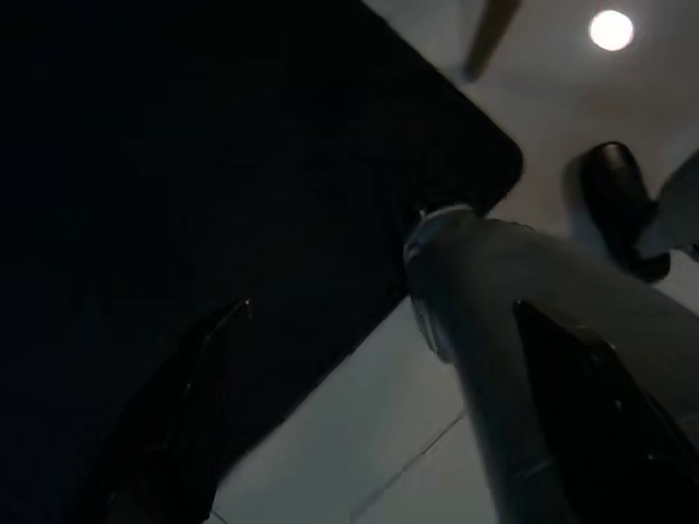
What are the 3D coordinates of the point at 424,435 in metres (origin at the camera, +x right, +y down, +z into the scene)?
(0.104, 0.242, 0.612)

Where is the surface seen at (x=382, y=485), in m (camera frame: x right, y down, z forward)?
(0.046, 0.316, 0.618)

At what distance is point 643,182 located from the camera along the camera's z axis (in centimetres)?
53.5

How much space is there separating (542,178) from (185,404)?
1.915ft

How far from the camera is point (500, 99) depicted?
1.832 feet

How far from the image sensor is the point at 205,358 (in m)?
0.082

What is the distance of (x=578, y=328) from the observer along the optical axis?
0.086 m

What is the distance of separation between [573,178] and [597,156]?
0.041 m

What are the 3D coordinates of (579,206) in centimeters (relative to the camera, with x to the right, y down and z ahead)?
(30.4, -7.4, 57.7)

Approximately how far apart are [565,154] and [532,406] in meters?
0.551

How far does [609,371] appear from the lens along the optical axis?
0.078m

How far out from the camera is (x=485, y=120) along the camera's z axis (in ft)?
1.821

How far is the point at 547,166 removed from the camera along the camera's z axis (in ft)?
1.869

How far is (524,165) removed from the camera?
0.566m

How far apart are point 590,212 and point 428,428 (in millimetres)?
367

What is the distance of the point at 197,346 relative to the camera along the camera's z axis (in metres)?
0.082
